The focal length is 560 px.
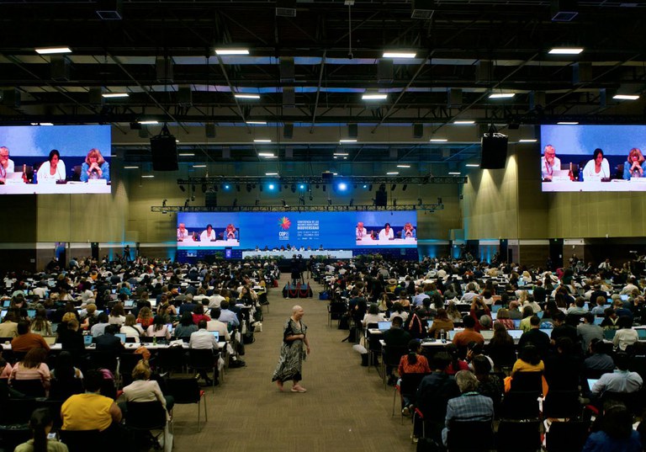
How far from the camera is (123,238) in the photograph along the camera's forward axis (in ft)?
122

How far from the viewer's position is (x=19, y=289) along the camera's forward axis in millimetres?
15992

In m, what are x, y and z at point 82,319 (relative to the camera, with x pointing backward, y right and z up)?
(-10.85, -4.63, -1.80)

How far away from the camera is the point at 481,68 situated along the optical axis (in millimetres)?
16219

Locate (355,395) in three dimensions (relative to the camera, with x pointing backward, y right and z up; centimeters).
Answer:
(-841, 48, -253)

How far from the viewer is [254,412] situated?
24.7ft

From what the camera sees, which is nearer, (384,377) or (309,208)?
(384,377)

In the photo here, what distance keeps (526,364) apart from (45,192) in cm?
1399

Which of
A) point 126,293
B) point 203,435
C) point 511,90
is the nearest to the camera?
point 203,435

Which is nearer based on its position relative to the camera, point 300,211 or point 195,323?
point 195,323

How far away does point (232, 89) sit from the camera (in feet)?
59.1

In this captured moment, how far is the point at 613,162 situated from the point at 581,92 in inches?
301

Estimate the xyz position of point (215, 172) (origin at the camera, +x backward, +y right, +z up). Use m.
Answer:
(-40.62, -7.75, 3.89)

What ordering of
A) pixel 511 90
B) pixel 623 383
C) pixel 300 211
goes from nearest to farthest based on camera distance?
pixel 623 383 → pixel 511 90 → pixel 300 211

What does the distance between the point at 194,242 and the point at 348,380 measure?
30.4m

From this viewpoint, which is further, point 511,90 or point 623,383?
point 511,90

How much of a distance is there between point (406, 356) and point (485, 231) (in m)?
28.3

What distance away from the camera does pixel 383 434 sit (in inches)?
258

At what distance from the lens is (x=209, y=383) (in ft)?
30.0

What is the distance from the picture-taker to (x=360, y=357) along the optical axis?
11.3m

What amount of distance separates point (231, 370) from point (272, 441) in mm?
4029

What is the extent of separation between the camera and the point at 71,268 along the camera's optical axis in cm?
2361

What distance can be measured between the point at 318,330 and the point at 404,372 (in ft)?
27.8
